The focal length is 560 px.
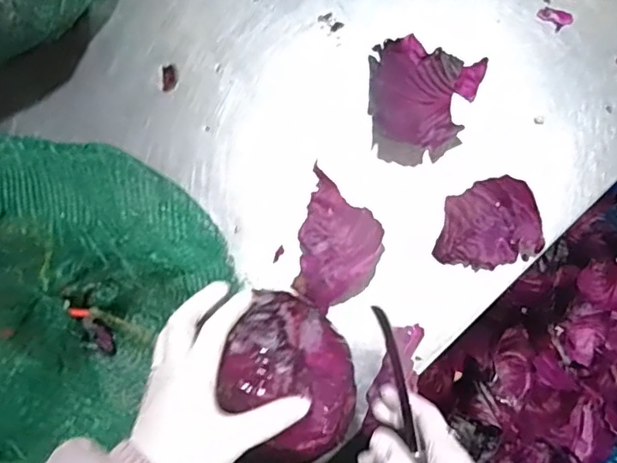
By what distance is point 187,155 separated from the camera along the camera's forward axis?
61.3cm

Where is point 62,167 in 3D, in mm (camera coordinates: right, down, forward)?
(-225, -59, 550)

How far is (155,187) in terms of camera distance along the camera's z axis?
1.772ft

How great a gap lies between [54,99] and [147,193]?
8.23 inches

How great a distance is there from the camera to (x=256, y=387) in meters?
0.407

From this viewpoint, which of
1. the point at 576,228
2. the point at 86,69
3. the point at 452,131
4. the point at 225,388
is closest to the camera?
the point at 225,388

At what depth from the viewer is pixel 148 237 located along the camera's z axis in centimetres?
51.9

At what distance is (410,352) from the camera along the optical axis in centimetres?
52.8

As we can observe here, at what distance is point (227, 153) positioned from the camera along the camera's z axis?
0.609 meters

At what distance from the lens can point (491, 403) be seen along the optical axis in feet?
2.461

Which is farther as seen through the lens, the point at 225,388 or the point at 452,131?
the point at 452,131

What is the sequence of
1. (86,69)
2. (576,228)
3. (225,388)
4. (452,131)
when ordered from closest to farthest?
(225,388) < (452,131) < (86,69) < (576,228)

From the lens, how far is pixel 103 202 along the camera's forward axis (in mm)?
532

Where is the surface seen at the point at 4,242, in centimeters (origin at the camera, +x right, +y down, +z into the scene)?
(-30.1, 1.1, 60.2)

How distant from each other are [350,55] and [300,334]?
33.6cm

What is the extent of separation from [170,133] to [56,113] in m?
0.132

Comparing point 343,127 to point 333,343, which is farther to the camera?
point 343,127

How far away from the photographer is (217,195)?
597 mm

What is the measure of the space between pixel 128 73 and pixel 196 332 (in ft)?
1.166

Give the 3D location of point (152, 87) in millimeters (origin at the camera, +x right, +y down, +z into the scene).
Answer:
(-168, -158, 637)

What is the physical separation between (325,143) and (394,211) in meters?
0.106

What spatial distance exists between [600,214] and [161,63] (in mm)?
776

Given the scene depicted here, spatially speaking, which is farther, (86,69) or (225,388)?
(86,69)
